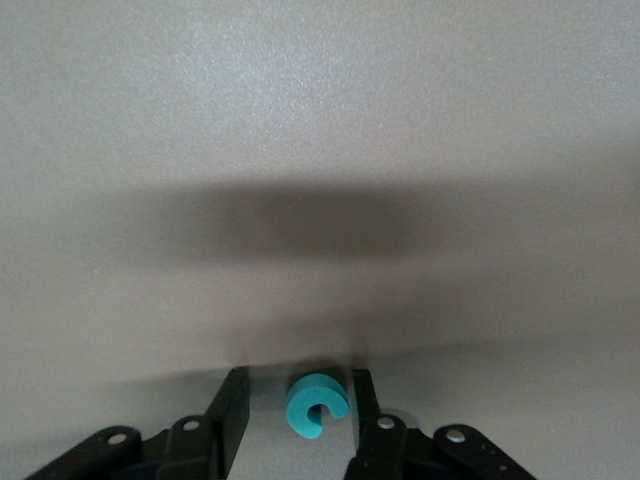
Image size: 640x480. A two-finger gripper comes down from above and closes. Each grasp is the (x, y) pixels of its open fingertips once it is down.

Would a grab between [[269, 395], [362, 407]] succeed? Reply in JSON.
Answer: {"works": true}

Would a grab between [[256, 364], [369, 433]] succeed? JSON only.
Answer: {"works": true}

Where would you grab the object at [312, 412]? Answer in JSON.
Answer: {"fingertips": [[260, 404], [373, 394]]}

